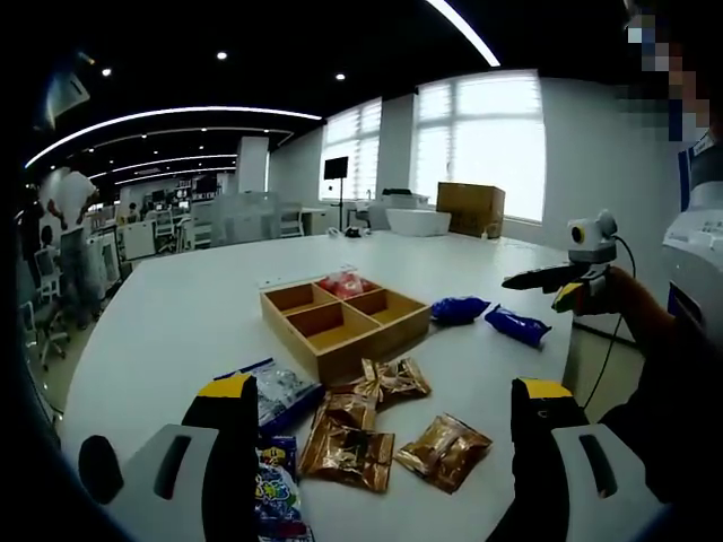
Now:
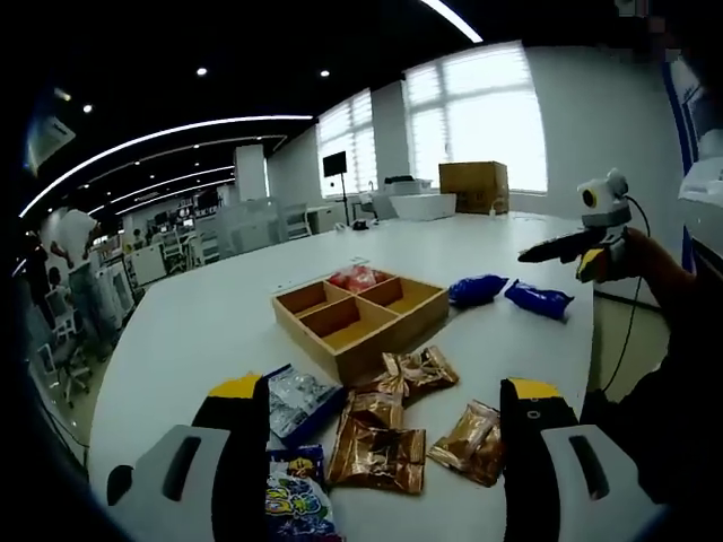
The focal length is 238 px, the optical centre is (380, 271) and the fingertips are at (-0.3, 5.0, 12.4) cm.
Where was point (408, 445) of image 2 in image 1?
[377, 446]
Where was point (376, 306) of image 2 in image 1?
[361, 314]
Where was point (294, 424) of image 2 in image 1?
[272, 414]
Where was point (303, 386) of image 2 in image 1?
[283, 381]
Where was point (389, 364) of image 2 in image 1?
[367, 369]
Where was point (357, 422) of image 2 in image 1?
[331, 420]
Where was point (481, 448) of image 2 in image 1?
[446, 456]
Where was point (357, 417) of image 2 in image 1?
[332, 415]
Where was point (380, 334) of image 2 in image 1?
[361, 341]
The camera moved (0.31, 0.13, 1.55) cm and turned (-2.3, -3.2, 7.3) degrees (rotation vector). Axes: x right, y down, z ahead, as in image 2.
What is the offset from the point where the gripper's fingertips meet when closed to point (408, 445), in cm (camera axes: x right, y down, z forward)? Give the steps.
In image 1: (377, 446)
Lens distortion: too large to triangulate
Depth by eye ≈ 15.6 cm
Right of the camera ≈ 2.3 cm
Down from the camera ≈ 14.3 cm
From the fingertips = (right, down, depth) − fingertips = (2.3, 14.3, 15.6) − (-0.3, 5.0, 12.4) = (2.6, 9.3, 3.2) cm
Between the fingers? no
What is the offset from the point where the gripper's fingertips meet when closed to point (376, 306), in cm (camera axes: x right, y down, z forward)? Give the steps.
In image 1: (361, 314)
Lens distortion: small
With the camera's turn undone = (361, 314) rotated by (2.3, 3.2, -7.3) degrees = (379, 305)
Parallax in x = 379 − 376 = 3 px, too small to triangulate
Depth by eye ≈ 32.2 cm
Right of the camera = (x − centre x) × depth / focal length = (376 − 380) × 32.2 / 238 = -0.5 cm
Down from the camera = (y − centre y) × depth / focal length = (306 − 271) × 32.2 / 238 = 4.7 cm
From the fingertips = (right, down, depth) − fingertips = (-0.5, 4.7, 32.2) − (-0.3, 5.0, 12.4) = (-0.2, -0.3, 19.8) cm
Between the fingers? no
